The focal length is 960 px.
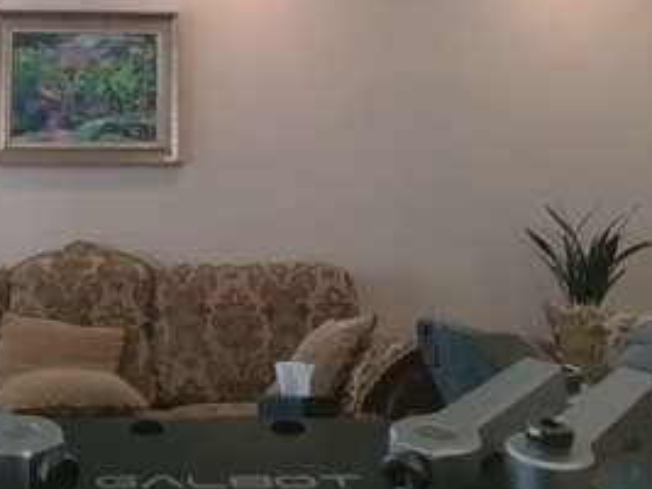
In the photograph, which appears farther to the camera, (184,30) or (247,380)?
(184,30)

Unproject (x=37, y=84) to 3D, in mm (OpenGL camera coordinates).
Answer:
(-1173, 648, -3762)

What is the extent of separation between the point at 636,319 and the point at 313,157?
5.356 ft

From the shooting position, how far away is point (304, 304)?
3644 mm

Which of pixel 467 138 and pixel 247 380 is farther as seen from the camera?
pixel 467 138

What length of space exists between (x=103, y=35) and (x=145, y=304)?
1.151 metres

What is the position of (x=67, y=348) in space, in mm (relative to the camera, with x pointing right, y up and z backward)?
(-908, -370, -3337)

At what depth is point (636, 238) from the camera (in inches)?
172.57

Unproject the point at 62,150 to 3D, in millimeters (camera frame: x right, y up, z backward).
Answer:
(-1066, 374, -3776)

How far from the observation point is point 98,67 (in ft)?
12.560

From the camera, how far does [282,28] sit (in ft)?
13.308

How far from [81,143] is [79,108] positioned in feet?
0.470

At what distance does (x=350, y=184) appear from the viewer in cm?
407.9

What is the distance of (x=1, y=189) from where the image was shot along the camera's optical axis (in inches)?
145.93

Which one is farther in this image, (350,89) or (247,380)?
(350,89)

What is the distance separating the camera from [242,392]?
347.6cm

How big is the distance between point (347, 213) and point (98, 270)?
109.1 cm

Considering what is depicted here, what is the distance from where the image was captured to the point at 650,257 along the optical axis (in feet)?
14.370

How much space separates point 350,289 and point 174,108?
1.024 m

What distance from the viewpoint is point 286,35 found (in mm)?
4061

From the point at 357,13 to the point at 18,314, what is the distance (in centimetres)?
192.4
